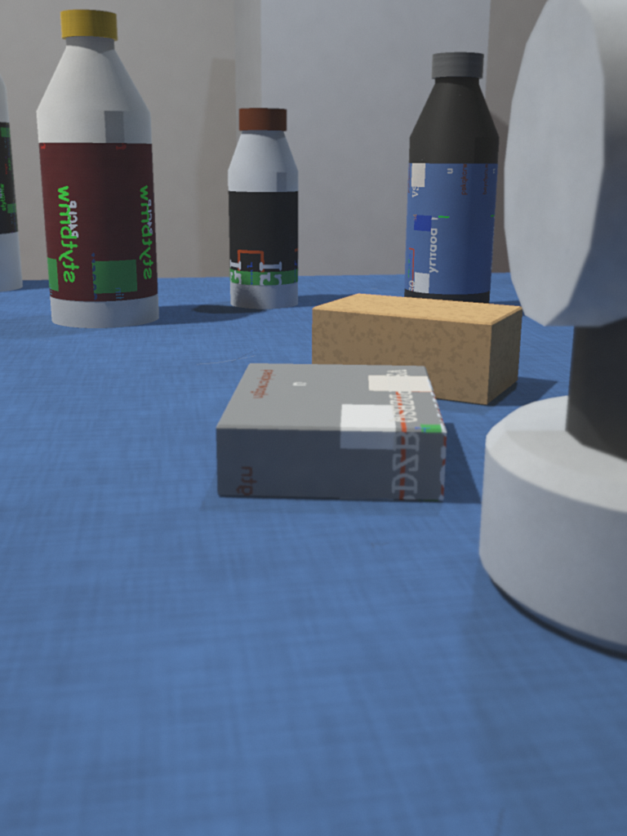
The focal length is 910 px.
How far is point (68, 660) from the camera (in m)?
0.177
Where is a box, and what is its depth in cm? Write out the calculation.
Position in the image: (332, 433)
Endpoints: (215, 429), (446, 434)
Apparent size = √((446 − 215)² + (434 − 429)²) = 231 px
Real size ≈ 6.4 cm
Distance = focal length × real size / apparent size = 910 × 6.4 / 231 = 25.2 cm
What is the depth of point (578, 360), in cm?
19.8
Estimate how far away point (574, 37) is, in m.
0.167
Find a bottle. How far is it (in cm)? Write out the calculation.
Position in the image: (452, 186)
Endpoints: (408, 174), (496, 178)
Apparent size = √((496 − 408)² + (178 − 174)²) = 88 px
Real size ≈ 5.2 cm
Distance = focal length × real size / apparent size = 910 × 5.2 / 88 = 53.8 cm
